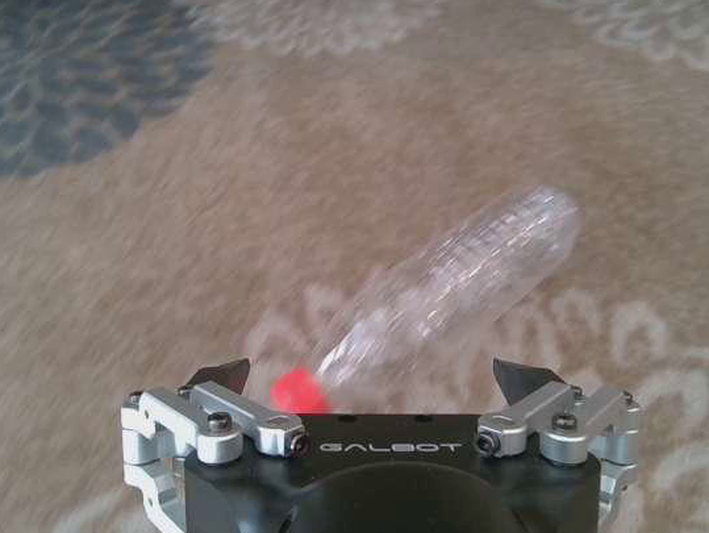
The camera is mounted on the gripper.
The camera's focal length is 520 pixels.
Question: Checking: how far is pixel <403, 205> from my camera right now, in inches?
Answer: 16.2

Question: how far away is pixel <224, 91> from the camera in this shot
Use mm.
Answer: 498

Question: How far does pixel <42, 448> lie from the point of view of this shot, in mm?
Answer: 291

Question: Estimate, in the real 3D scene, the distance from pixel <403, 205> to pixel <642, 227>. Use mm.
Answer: 189

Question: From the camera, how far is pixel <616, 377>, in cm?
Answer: 32.7

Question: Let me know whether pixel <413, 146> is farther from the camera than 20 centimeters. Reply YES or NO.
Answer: YES

